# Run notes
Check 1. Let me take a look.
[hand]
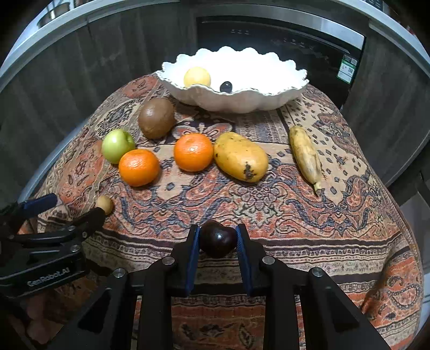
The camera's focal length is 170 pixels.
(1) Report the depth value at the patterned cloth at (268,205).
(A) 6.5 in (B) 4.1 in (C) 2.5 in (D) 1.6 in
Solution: A
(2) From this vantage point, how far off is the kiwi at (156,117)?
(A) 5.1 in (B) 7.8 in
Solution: B
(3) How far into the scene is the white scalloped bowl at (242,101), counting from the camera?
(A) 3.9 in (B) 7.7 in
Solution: B
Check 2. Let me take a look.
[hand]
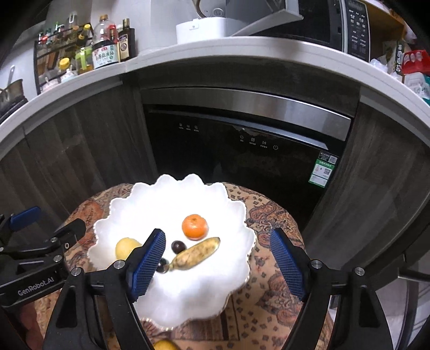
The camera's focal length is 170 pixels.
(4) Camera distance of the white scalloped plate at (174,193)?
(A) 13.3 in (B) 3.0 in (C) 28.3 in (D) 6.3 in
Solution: A
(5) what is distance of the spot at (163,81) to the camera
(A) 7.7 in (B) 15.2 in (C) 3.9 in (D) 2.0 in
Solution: B
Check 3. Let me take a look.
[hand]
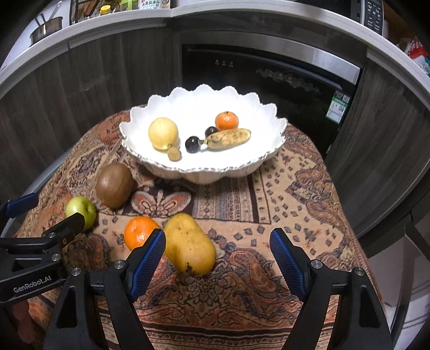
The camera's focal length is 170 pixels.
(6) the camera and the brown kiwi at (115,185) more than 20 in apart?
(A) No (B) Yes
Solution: A
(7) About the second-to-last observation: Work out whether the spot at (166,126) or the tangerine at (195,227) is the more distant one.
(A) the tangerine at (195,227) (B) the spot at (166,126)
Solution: B
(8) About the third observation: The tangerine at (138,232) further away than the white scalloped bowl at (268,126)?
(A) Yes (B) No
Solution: B
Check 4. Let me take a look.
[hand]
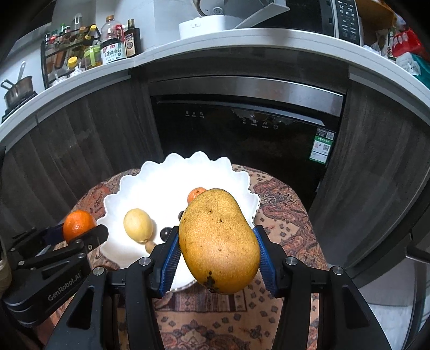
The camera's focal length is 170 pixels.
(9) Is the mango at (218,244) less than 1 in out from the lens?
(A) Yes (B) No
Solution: B
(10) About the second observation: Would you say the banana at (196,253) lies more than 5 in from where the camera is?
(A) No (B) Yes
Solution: B
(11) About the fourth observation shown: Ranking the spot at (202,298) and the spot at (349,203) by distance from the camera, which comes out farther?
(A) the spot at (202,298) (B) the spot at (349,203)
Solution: B
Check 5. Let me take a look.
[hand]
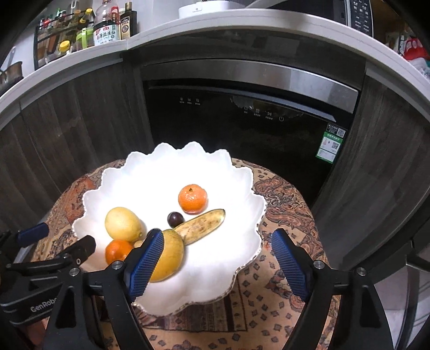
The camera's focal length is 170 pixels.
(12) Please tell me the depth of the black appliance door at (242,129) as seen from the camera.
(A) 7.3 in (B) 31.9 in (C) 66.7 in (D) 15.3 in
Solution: D
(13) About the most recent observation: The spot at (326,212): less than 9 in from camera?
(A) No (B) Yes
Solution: A
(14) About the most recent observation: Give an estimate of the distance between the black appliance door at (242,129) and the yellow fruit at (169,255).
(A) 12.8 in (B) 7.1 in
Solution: A
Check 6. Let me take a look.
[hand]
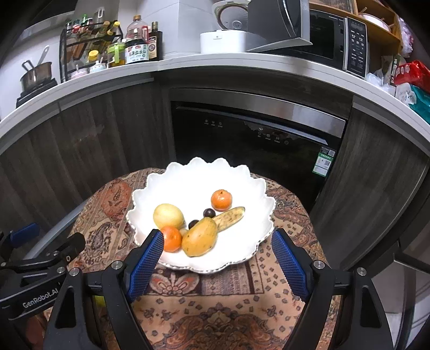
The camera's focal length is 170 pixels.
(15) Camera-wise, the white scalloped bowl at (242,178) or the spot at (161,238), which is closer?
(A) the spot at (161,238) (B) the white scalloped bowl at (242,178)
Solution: A
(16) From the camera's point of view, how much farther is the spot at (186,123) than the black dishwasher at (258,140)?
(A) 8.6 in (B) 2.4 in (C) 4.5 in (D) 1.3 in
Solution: C
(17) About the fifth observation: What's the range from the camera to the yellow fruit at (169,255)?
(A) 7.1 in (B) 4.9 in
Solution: A
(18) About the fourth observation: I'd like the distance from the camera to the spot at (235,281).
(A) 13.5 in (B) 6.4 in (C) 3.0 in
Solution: C
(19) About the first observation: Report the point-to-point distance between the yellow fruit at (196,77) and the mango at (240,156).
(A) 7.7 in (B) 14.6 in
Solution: A
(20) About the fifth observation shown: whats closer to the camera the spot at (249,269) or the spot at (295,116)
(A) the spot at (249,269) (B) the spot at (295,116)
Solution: A
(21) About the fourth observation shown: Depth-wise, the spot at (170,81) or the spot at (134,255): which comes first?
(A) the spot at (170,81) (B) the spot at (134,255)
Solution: B
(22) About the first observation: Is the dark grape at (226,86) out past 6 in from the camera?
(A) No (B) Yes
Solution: B
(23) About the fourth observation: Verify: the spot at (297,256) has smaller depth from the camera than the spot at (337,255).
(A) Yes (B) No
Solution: A
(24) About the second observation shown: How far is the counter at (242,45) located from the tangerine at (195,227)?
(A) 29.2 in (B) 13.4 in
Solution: B
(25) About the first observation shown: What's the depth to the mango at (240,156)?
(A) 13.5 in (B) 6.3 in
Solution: B
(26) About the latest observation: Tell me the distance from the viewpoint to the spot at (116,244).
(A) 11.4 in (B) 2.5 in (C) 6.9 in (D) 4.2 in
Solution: A
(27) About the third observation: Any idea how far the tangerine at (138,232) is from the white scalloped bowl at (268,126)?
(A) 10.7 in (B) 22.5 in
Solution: A
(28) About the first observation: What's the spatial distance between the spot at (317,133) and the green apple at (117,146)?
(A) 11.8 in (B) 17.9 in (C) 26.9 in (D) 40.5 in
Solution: A
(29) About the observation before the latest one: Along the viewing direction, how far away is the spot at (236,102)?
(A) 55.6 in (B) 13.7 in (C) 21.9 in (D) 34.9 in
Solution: B
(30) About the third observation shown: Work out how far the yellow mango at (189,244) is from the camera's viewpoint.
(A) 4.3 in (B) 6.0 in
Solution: B
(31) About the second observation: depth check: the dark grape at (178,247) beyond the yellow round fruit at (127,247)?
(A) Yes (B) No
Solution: A
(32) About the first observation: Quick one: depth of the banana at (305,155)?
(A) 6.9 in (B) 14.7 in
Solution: A
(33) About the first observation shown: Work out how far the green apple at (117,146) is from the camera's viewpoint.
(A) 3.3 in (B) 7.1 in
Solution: B
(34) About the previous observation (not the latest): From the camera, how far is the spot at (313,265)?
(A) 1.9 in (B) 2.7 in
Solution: B
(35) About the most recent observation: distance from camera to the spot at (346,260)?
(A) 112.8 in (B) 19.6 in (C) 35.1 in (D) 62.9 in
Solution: B
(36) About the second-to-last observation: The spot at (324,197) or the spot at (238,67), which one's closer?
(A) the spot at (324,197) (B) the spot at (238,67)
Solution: B
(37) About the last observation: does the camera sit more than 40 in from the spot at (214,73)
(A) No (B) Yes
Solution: A
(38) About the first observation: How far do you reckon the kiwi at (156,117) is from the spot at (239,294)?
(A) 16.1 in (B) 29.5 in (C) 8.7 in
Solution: C
